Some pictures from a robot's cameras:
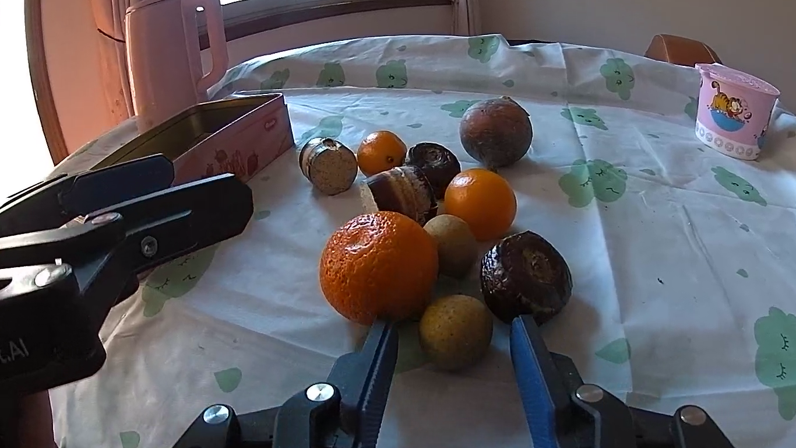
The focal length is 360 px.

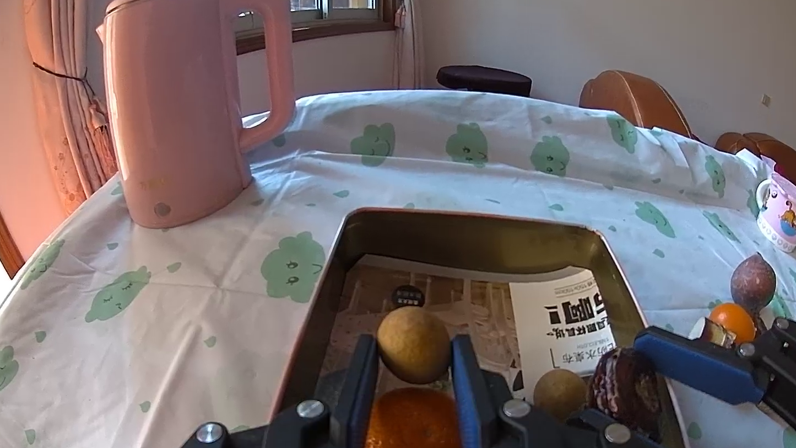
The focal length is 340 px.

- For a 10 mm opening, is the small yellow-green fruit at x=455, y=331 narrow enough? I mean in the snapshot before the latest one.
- no
